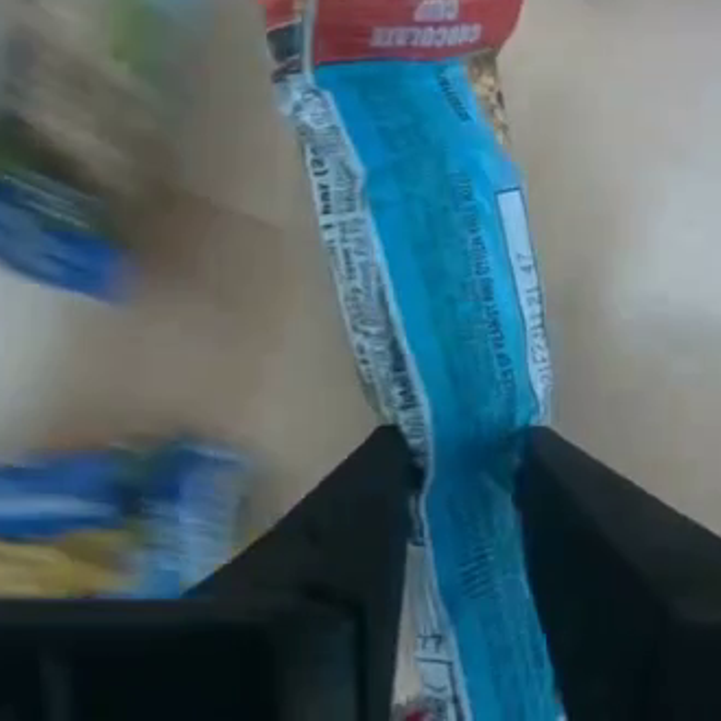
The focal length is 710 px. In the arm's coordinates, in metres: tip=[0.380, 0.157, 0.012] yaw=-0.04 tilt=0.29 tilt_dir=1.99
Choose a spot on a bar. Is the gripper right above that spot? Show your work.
Bar: pixel (429, 219)
Where the gripper would land: (459, 453)
Error right in the image: about -0.004 m
Error up in the image: about 0.035 m
Image right, in the arm's axes = (cos(yaw), sin(yaw)) = (cos(-0.04), sin(-0.04)) = (0.999, -0.040)
Image up, in the arm's axes = (-sin(yaw), cos(yaw)) = (0.040, 0.999)
Move = error right * image right + error up * image up = -0.004 * (0.999, -0.040) + 0.035 * (0.040, 0.999) = (-0.003, 0.035) m
Target = tip + move = (0.380, 0.157) + (-0.003, 0.035) = (0.377, 0.192) m
Length of the move = sqrt((-0.003)^2 + 0.035^2) = 0.035 m
Lined up (within 0.02 m)? 0.035 >= 0.02, so no
